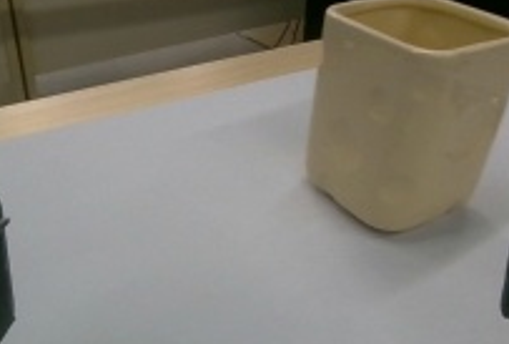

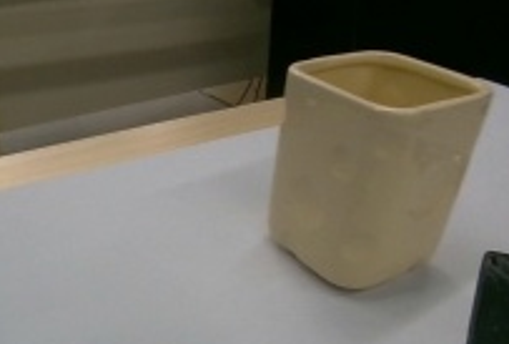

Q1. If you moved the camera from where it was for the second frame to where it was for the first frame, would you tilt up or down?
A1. Down

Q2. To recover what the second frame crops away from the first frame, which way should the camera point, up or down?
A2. Down

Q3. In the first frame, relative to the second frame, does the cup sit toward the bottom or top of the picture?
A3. Top

